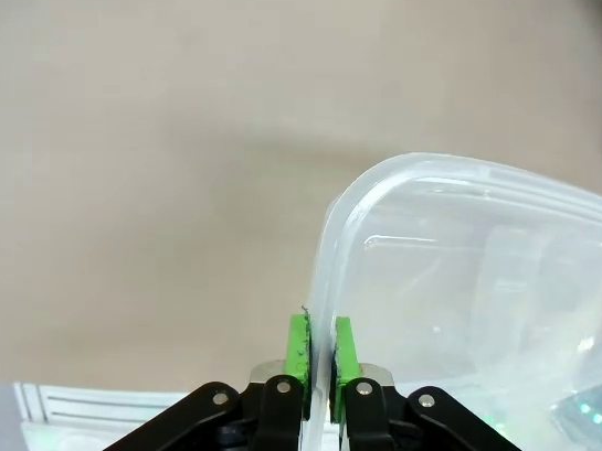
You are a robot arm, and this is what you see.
Operator: Tell me the distance from the viewpoint to the surface at column 485, row 6. Use cm. Roughly is fine.
Robot: About 36 cm.
Operator: Can you tell how far the surface at column 282, row 247 is from the camera? Use cm. Roughly is fine.
Robot: About 37 cm.
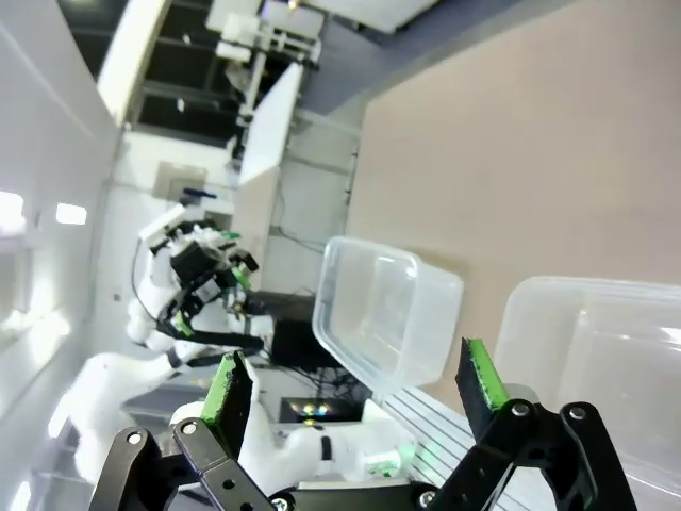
Operator: Tell me the distance from the viewpoint to the surface at column 136, row 18. Use cm. Roughly is fine.
Robot: About 351 cm.
Operator: Can you tell how far the surface at column 659, row 338 is from the camera? Use cm. Roughly is fine.
Robot: About 27 cm.
